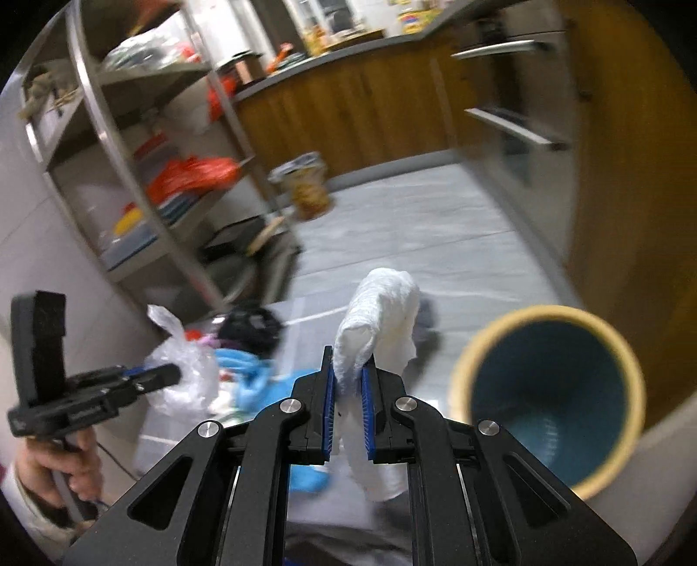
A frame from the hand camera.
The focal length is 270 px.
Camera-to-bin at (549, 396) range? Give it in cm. 27
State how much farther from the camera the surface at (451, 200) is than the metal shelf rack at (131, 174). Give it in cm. 71
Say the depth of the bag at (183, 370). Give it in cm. 18
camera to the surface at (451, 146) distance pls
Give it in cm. 128
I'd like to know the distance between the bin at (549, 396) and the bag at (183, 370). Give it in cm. 42
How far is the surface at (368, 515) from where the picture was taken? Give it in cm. 22
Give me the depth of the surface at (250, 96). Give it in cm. 113
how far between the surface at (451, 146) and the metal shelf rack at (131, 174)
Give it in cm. 148
